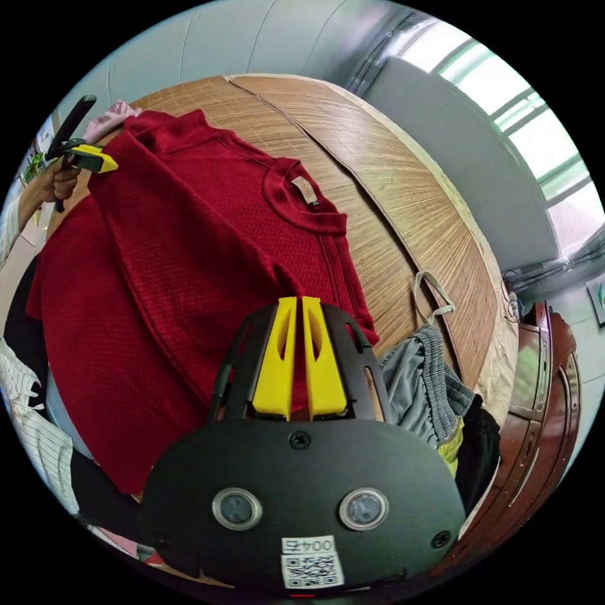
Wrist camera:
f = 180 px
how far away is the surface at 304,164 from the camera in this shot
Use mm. 318 mm
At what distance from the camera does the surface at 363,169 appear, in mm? 369 mm
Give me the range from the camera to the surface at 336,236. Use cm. 29.0 cm
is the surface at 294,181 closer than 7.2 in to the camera no
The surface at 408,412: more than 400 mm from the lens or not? no
